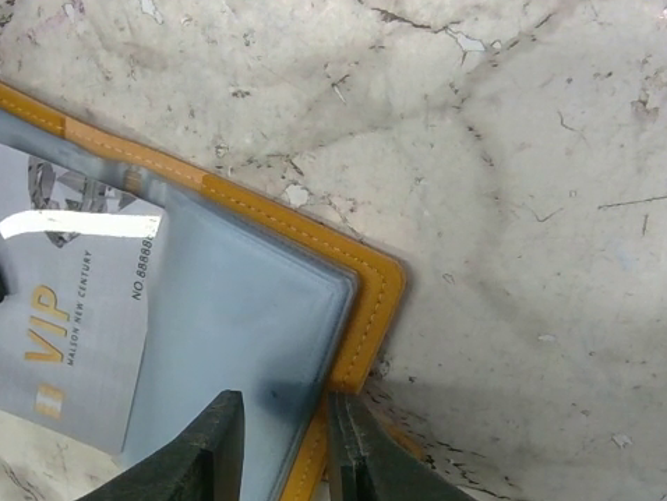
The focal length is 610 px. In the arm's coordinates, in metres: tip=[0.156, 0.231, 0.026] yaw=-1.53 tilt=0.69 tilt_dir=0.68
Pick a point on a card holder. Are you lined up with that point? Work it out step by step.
Card holder: at (336, 282)
Where the gripper would land if lowered straight down: (295, 395)
Error right in the image ≈ 0.010 m
Error up in the image ≈ 0.031 m
Image right, in the arm's axes = (cos(yaw), sin(yaw)) = (cos(-1.53), sin(-1.53)) = (0.041, -0.999)
Image up, in the arm's axes = (-sin(yaw), cos(yaw)) = (0.999, 0.041)
Move = error right × image right + error up × image up = 0.010 × (0.041, -0.999) + 0.031 × (0.999, 0.041) = (0.031, -0.009) m
Goal = tip + move = (0.156, 0.231) + (0.031, -0.009) = (0.187, 0.222) m
Distance to move = √(0.031² + (-0.009)²) = 0.032 m
Lined up (within 0.02 m)? 0.032 ≥ 0.02, so no
